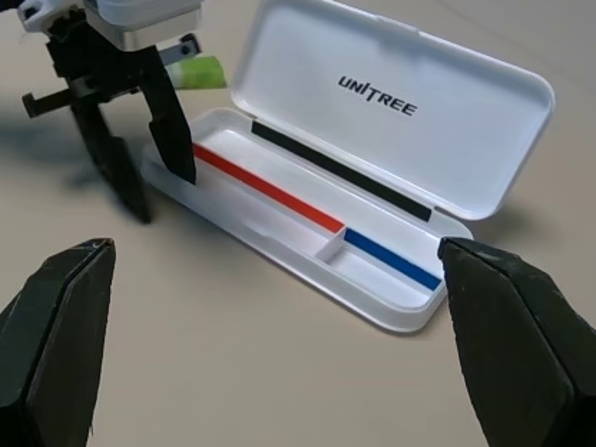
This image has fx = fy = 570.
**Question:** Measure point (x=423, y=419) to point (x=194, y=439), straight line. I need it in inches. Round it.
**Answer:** 4 inches

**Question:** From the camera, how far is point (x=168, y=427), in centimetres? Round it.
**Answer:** 22 centimetres

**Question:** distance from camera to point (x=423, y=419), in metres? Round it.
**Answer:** 0.25 metres

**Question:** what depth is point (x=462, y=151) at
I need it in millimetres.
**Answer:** 333 millimetres

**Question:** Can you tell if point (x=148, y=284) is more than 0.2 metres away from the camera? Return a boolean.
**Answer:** True

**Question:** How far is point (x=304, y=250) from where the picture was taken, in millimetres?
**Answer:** 310 millimetres

